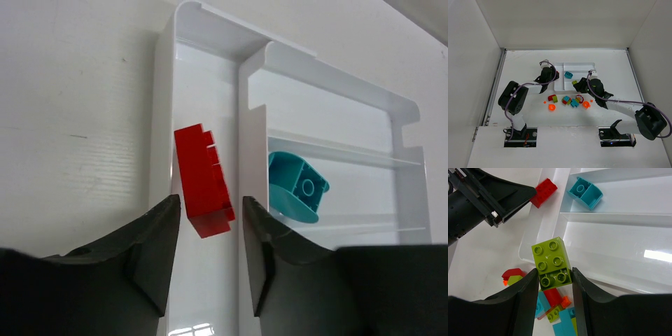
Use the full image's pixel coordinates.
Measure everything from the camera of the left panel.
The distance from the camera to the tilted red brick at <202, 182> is 6 inches.
